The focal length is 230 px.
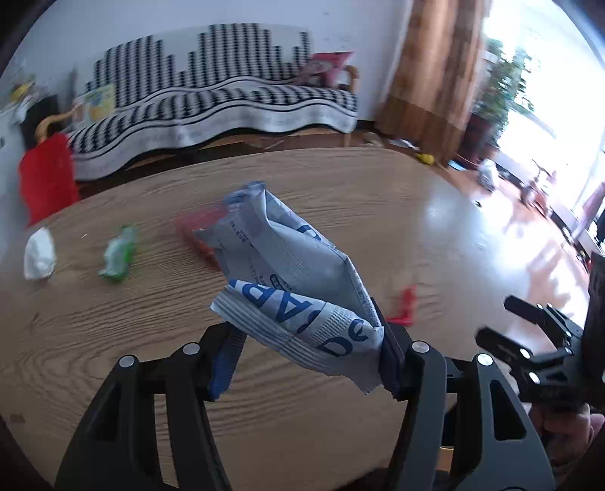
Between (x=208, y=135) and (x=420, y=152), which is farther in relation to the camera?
(x=420, y=152)

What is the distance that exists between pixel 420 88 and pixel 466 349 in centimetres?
231.5

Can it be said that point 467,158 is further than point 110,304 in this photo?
Yes

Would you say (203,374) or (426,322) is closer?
(203,374)

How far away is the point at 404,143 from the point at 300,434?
2.42 meters

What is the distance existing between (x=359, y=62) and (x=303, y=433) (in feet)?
7.71

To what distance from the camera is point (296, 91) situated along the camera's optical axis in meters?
0.94

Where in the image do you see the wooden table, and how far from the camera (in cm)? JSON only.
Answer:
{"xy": [114, 340], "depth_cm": 16.6}

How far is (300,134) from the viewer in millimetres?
1053

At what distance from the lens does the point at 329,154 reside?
49.5cm

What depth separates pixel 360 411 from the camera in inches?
6.28

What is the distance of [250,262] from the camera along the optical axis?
95 millimetres

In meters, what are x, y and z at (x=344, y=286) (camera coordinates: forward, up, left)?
(0.090, -0.016, -0.016)

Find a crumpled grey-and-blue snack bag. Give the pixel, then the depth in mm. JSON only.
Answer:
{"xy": [295, 272], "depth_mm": 91}

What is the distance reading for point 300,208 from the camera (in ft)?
1.12

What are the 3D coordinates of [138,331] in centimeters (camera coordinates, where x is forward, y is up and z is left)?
(18.1, -8.8, 16.8)

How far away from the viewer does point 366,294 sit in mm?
90

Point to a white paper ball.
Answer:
(38, 255)

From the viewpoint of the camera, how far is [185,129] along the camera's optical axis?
76.7 centimetres

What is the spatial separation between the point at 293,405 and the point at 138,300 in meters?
0.19
